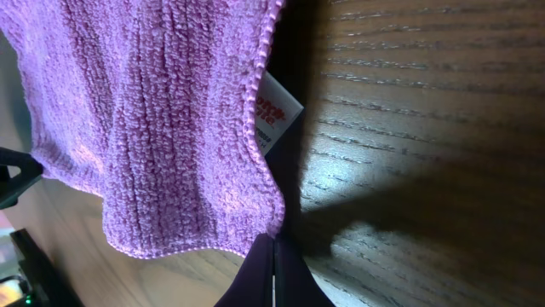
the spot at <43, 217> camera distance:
13.9 in
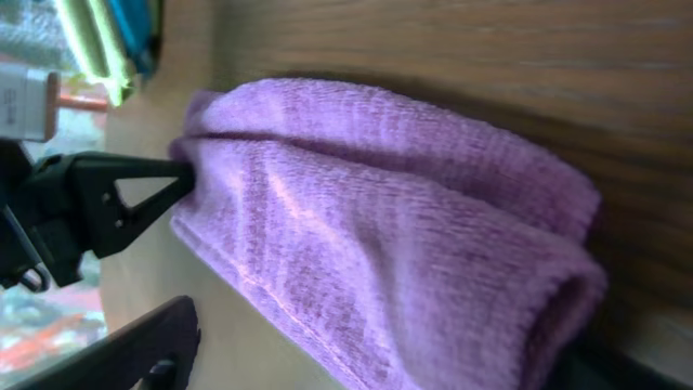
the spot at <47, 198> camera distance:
8.1 in
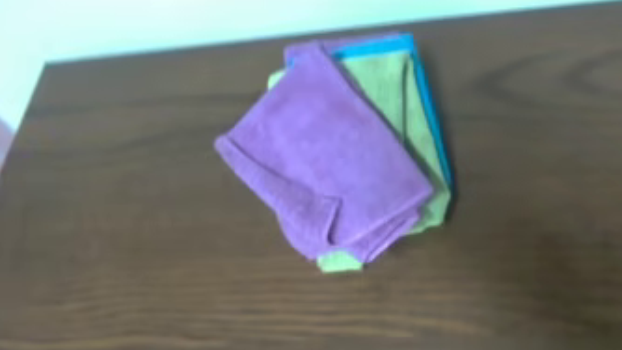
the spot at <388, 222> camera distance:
18.1 in
